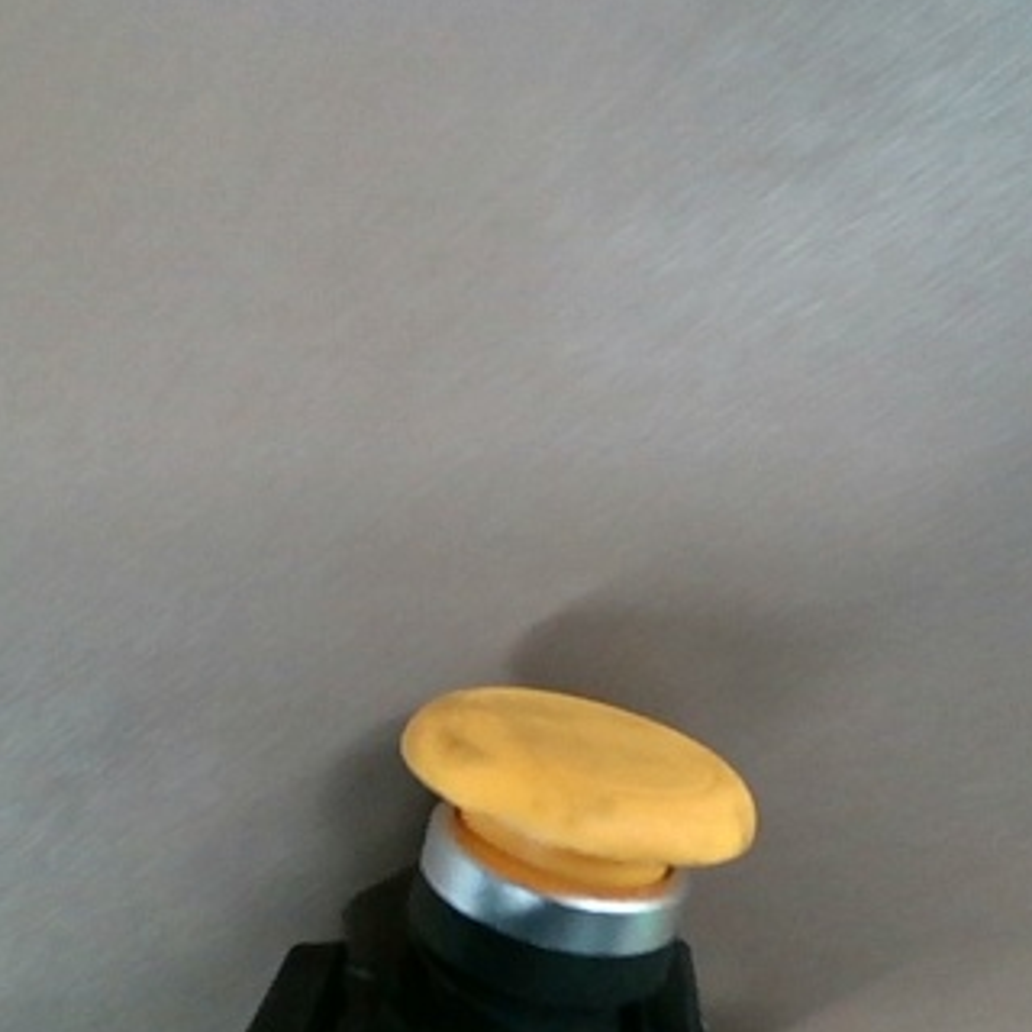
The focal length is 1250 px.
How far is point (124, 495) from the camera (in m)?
0.159
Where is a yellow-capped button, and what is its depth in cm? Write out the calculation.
Location: (595, 798)
Edge pixels: (409, 759), (754, 828)
Size in the image = sqrt((754 - 409)^2 + (828 - 759)^2) = 352 px
True size: about 3.7 cm
Distance = focal length * true size / size in the image = 1250 * 3.7 / 352 = 13.1 cm
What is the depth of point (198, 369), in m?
0.158
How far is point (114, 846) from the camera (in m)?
0.163
